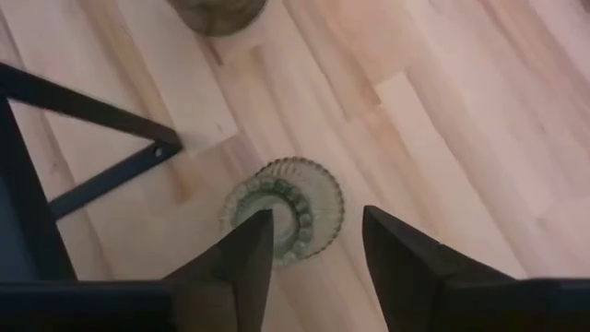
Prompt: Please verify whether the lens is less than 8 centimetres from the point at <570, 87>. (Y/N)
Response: N

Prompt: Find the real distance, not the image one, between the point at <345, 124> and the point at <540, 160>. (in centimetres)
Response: Approximately 12.6 centimetres.

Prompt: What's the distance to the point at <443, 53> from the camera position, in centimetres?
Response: Its depth is about 20.1 centimetres.

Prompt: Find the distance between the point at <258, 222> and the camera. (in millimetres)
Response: Depth: 89 millimetres.

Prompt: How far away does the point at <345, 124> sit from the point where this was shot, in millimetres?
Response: 206 millimetres or so.

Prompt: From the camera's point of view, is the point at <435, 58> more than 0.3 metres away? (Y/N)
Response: N

